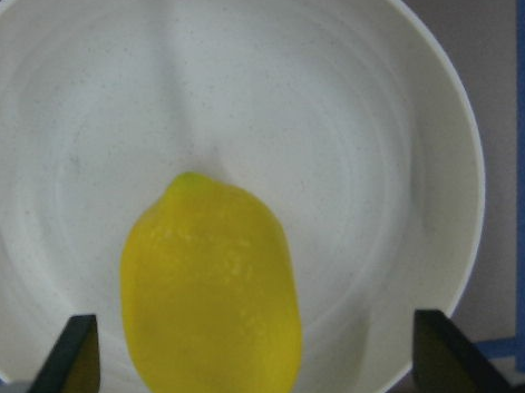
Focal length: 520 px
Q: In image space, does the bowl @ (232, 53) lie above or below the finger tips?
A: Above
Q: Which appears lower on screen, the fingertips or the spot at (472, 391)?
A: The spot at (472, 391)
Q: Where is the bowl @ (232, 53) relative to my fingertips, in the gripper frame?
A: Left 0.5 centimetres / up 8.4 centimetres / forward 4.1 centimetres
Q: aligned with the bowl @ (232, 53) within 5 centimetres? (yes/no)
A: No
